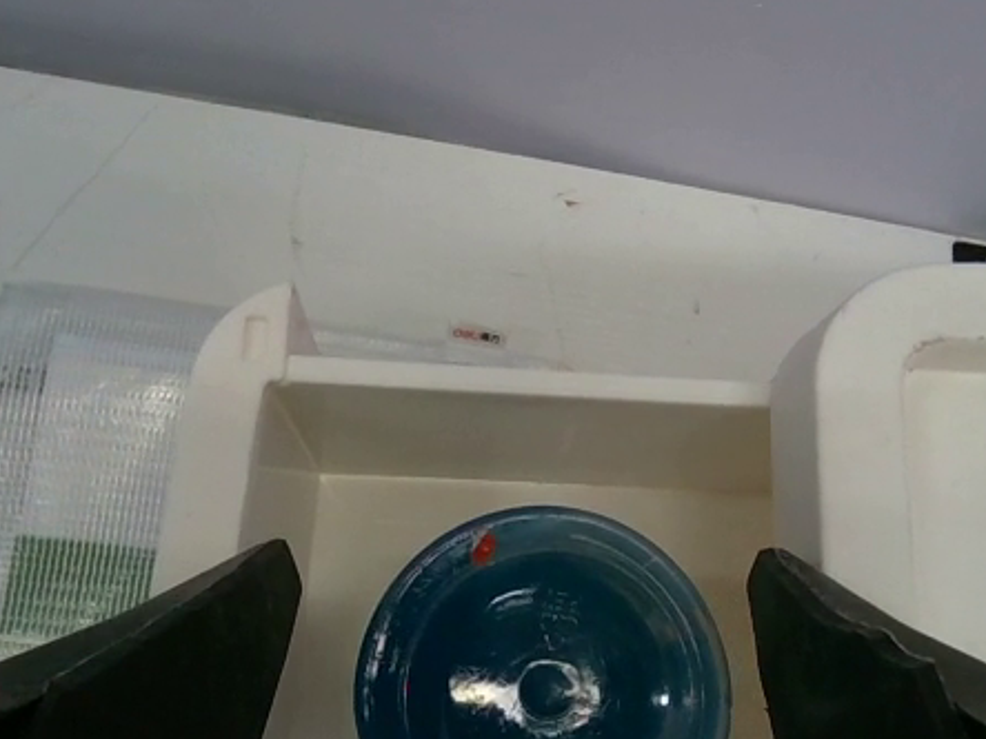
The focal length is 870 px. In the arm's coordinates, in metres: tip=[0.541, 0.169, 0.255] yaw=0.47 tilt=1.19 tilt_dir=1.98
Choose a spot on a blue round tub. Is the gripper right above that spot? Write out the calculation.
Blue round tub: at (540, 693)
Going straight down, the gripper lands at: (520, 569)
Gap right in the picture ≈ 0.003 m
Gap up in the picture ≈ -0.021 m
Picture right, in the arm's axes = (cos(yaw), sin(yaw)) = (cos(0.47), sin(0.47)) = (0.892, 0.453)
Picture up, in the arm's axes = (-sin(yaw), cos(yaw)) = (-0.453, 0.892)
Move = gap right * picture right + gap up * picture up = 0.003 * (0.892, 0.453) + (-0.021) * (-0.453, 0.892) = (0.012, -0.017) m
Target = tip + move = (0.541, 0.169) + (0.012, -0.017) = (0.553, 0.152) m
Distance to move = sqrt(0.012^2 + (-0.017)^2) = 0.021 m
Lined up (within 0.02 m)? 0.021 >= 0.02, so no
